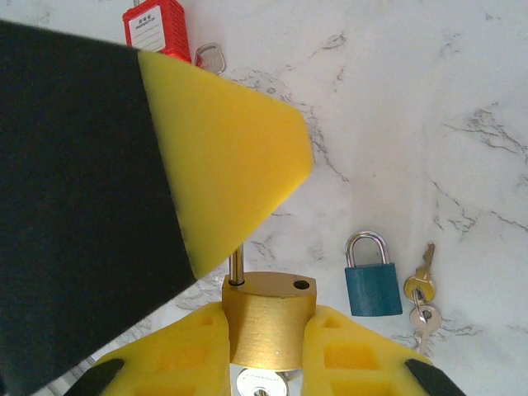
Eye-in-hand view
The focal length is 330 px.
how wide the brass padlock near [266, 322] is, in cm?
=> 2.1 cm
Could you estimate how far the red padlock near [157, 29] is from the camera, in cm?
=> 20.8 cm
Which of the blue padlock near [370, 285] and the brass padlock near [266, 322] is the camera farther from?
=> the blue padlock
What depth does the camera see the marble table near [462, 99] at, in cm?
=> 15.5 cm
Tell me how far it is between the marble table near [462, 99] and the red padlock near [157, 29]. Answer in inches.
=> 7.2 in
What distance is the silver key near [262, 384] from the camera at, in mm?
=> 99 mm
